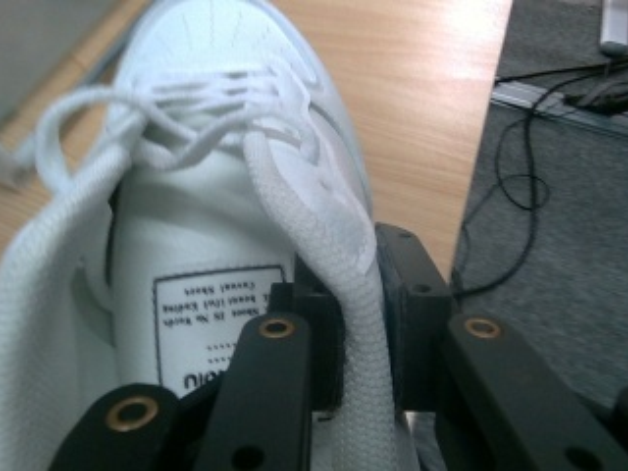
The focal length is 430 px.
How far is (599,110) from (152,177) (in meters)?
1.282

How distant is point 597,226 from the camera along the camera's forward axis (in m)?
0.944

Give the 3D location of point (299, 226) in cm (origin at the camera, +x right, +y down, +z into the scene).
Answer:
(-0.3, -0.2, 8.1)

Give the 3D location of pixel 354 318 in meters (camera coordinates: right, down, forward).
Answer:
(0.007, 0.015, 0.079)

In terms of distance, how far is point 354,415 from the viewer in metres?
0.077

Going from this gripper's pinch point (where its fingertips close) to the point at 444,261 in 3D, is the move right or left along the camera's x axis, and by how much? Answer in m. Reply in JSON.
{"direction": "right", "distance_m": 0.047}

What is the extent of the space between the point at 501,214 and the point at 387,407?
98.0cm

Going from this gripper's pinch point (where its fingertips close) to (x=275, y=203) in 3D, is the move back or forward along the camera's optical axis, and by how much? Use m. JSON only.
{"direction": "back", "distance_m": 0.029}

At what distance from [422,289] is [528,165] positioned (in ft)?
3.553

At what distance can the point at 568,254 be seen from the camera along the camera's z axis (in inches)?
35.97

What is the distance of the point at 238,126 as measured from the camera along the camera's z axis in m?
0.101

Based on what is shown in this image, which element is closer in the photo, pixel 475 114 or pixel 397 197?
pixel 397 197

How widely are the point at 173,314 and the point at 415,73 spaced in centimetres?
20.6

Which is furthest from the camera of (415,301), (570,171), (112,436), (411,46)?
(570,171)

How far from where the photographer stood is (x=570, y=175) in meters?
1.007

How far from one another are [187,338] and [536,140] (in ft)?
3.817

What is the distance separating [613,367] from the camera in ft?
2.643

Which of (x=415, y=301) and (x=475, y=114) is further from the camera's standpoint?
(x=475, y=114)

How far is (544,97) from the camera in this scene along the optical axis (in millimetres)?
1119

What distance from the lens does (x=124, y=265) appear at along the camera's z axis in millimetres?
93

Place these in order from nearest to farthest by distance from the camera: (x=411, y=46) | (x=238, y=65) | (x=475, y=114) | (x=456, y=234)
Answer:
(x=238, y=65) < (x=456, y=234) < (x=475, y=114) < (x=411, y=46)

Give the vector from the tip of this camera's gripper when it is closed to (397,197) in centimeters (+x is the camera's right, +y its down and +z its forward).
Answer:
(3.0, -2.4, 8.8)

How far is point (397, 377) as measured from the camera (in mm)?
79

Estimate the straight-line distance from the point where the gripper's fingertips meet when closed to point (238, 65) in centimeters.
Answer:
6.4

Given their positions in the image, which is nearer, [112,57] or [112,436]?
[112,436]

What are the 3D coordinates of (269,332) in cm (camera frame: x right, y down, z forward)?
(-0.7, 1.7, 7.3)

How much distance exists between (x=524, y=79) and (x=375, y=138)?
1.143 m
